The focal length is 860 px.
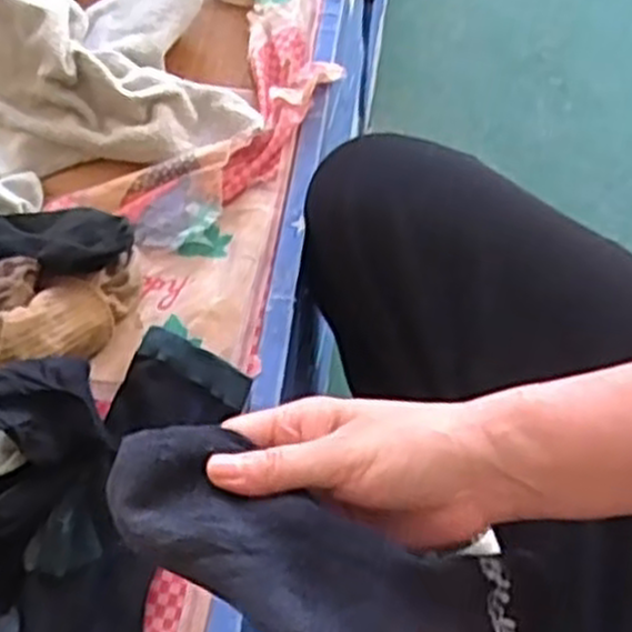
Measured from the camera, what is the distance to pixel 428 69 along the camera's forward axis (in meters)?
1.308

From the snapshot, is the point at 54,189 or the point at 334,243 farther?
the point at 54,189

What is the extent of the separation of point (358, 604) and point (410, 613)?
23mm

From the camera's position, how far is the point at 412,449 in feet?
1.225

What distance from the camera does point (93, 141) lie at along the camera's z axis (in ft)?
2.011

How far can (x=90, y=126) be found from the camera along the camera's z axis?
621mm

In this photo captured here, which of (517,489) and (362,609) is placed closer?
(362,609)

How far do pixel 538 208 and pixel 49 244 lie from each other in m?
0.317

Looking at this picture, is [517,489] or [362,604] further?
[517,489]

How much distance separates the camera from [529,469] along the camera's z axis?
382 millimetres

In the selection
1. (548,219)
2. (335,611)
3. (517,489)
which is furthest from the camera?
(548,219)

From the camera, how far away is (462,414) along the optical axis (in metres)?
0.388

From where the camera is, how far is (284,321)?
0.578m

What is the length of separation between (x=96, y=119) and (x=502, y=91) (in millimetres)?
860

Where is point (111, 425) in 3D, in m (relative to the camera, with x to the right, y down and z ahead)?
(-0.125, 0.066, 0.533)

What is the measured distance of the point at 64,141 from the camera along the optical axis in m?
0.616

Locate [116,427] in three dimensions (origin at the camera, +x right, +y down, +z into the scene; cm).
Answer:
(-12.2, 6.6, 53.3)

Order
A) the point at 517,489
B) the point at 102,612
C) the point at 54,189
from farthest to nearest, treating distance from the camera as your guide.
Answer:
the point at 54,189, the point at 102,612, the point at 517,489

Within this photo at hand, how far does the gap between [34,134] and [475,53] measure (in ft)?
2.997

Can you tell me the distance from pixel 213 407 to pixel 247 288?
8.8cm

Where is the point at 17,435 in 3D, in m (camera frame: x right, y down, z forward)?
(-0.165, 0.065, 0.480)

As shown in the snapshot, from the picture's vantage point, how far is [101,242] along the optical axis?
1.806 feet

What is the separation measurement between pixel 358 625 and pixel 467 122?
3.497 ft
